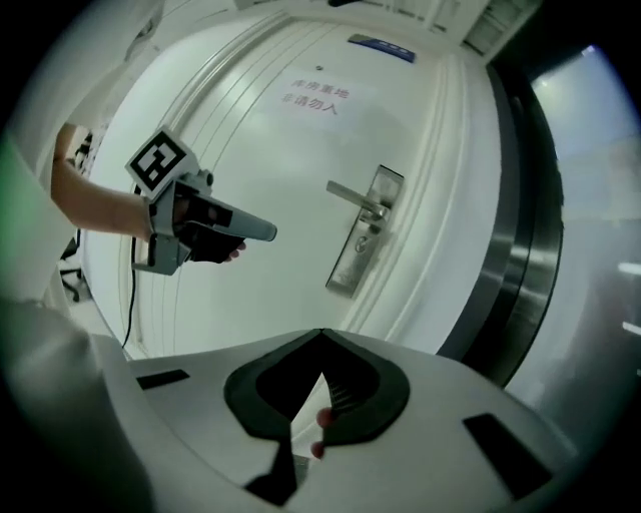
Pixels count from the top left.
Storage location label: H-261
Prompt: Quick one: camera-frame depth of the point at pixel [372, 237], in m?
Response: The camera depth at the point at pixel [372, 237] is 0.344 m.

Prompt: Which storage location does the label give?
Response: H-261

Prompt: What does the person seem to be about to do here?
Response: Probably open the door

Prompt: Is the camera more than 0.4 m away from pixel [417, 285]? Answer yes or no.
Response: No

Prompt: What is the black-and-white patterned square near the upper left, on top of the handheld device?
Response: It is a square visual marker, like the tags used for tracking.

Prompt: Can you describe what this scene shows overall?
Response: A fisheye view looks toward a closed white door with a metal lever handle and a printed notice in red characters. A person's arm reaches in from the left, holding a grey handheld device with a black-and-white square marker on it. Part of a white and black gripper fills the bottom, and a dark-framed glossy panel stands on the right.

